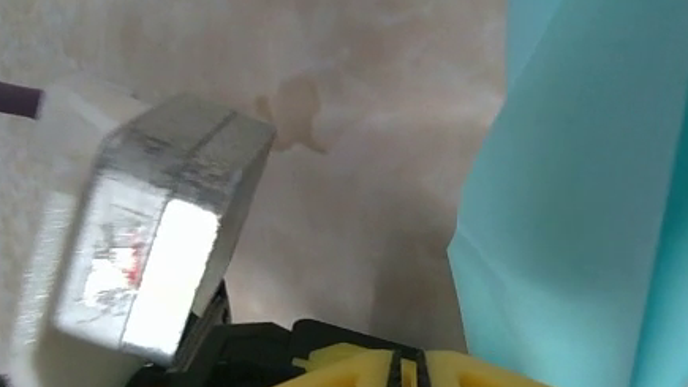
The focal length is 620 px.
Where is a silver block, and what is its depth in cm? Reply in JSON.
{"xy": [162, 225], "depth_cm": 10.4}
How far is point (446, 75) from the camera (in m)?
0.172
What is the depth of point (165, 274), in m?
0.107
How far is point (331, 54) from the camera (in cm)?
20.5
